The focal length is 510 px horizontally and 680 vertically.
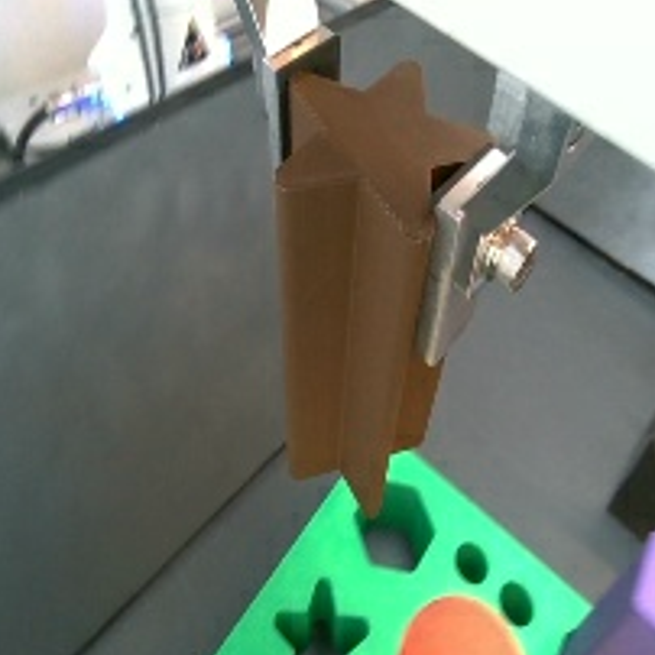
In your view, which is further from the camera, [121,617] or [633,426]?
[633,426]

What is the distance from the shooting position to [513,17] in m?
0.074

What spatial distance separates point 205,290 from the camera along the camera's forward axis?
383 millimetres

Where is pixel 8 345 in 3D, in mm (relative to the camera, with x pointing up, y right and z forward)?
(-8, -195, 310)

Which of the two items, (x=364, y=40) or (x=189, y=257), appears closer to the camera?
(x=189, y=257)

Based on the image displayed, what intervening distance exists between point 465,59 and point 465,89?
0.080 feet

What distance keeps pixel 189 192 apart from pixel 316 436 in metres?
0.247

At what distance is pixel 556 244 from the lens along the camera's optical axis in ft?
1.900

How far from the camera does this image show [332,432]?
0.581 ft

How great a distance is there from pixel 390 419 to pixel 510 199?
0.063 metres

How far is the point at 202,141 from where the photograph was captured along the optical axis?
386 millimetres

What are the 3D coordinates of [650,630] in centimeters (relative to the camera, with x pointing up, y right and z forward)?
(-9.6, 13.6, 20.6)

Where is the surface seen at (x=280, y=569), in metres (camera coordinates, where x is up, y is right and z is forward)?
(-0.113, -0.029, 0.311)

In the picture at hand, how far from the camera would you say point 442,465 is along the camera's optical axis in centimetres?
41.5

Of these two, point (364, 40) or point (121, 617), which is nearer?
point (121, 617)

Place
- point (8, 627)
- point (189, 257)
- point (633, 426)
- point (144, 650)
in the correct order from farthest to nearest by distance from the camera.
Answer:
point (633, 426) > point (189, 257) > point (144, 650) > point (8, 627)

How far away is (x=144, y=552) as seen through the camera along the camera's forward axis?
0.350 meters

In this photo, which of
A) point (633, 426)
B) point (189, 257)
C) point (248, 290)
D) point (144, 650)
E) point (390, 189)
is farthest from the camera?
point (633, 426)

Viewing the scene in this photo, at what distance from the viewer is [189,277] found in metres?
0.376

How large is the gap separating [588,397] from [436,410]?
0.145 meters

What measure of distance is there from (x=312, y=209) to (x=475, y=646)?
0.150 metres

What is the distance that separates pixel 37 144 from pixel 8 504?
0.375 metres

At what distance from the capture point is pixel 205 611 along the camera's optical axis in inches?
13.61
